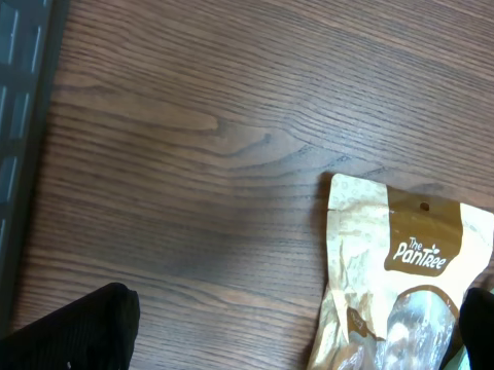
The vertical component of the grey basket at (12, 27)'s offset from the gripper axis, in the wrist image, is 7.1 centimeters up.
The tan Pantree pouch lies ahead of the gripper tips, along the gripper axis, by 12.4 centimeters.
Compared with the jaws, the grey basket is off to the left.
In the left-right direction, the tan Pantree pouch is displaced from the claw by 8.2 centimeters right.
The along-axis distance from the fingertips to the grey basket works out to 10.5 centimeters.
